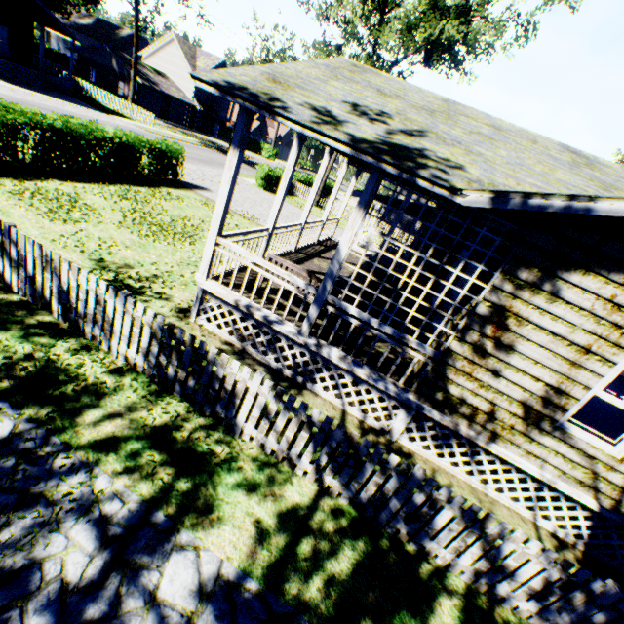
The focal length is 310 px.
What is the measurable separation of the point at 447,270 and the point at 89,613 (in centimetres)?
990

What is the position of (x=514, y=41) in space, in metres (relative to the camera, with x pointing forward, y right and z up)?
(20.25, 13.13, 17.56)

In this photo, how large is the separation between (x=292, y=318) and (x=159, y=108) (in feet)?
170

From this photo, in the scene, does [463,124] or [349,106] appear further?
[463,124]

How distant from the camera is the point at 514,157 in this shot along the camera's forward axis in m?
5.96

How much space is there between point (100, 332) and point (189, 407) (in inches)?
78.2

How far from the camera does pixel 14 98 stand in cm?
1938

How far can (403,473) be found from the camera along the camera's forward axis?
13.5 ft

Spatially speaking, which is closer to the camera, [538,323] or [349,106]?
[538,323]

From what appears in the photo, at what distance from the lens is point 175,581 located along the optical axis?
3.21 meters

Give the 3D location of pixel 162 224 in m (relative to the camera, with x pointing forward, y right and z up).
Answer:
(11.16, -5.35, 3.12)

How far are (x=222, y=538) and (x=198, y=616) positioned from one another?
2.34 ft

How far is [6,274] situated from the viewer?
5.62 meters

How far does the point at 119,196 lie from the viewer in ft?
39.2

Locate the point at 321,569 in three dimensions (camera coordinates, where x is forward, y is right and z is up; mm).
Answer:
(3832, 114, -3167)

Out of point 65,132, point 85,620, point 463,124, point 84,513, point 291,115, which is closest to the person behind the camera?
point 85,620

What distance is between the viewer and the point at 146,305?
6.95 metres

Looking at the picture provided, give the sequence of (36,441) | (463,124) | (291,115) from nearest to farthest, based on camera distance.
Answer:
(36,441) < (291,115) < (463,124)

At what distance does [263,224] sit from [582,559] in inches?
645

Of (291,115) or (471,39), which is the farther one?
(471,39)

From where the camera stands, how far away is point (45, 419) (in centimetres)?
407

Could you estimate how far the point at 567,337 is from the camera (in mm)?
4734

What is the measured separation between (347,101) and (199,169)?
20.6 meters
